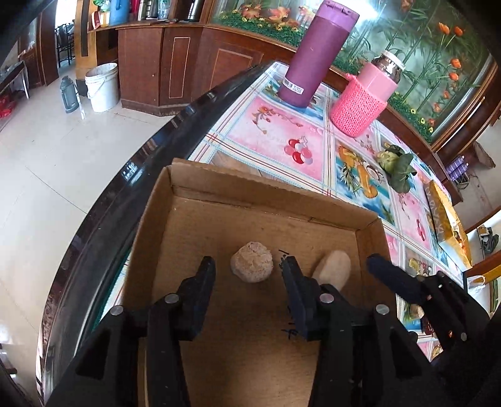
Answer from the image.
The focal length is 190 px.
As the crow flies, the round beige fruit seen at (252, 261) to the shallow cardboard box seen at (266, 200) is 2.2 inches.
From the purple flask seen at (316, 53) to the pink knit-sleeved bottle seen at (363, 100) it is 4.4 inches.
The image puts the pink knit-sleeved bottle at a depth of 9.6 inches.
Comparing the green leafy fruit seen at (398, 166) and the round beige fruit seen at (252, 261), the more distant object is the green leafy fruit.
